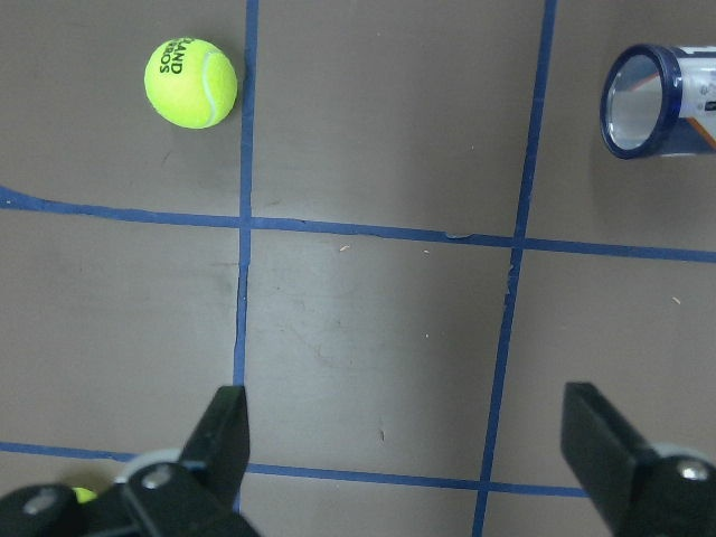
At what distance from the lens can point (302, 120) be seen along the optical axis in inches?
17.32

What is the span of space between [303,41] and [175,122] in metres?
0.123

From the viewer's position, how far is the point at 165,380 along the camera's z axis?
1.602ft

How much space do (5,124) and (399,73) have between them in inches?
13.29

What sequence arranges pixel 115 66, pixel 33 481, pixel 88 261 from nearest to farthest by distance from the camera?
1. pixel 115 66
2. pixel 88 261
3. pixel 33 481

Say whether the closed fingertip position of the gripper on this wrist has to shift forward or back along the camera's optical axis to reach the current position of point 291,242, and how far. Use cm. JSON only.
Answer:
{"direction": "forward", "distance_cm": 30.2}

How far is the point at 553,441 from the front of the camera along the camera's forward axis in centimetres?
49.6

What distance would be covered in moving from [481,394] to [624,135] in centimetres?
25.4

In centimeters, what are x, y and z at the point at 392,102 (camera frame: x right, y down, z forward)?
(2.1, -13.7, 43.6)

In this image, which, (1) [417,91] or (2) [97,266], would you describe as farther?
(2) [97,266]

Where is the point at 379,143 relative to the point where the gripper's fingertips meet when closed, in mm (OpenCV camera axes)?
(-1, -142, 284)

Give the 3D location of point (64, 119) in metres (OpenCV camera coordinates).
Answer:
(-0.256, -0.125, 0.442)

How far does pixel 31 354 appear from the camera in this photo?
0.484m

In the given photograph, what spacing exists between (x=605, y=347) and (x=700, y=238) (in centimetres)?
12.5

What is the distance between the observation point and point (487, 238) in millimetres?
458

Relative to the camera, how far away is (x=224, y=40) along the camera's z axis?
42.8 cm

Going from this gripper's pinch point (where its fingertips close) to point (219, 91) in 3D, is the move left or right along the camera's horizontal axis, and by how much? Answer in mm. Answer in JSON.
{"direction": "left", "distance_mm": 122}

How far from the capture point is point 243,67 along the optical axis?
432 mm

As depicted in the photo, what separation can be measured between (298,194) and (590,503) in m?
0.408

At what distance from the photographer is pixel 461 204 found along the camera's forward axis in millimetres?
452

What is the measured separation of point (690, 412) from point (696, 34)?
0.334 m

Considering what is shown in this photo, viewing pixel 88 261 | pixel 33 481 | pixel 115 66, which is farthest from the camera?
pixel 33 481

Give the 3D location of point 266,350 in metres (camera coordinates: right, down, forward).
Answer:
(-0.092, 0.078, 0.481)

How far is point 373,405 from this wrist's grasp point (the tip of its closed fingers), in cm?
34.4

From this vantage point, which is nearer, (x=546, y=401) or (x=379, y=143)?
(x=379, y=143)

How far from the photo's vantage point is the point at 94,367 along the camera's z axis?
19.15 inches
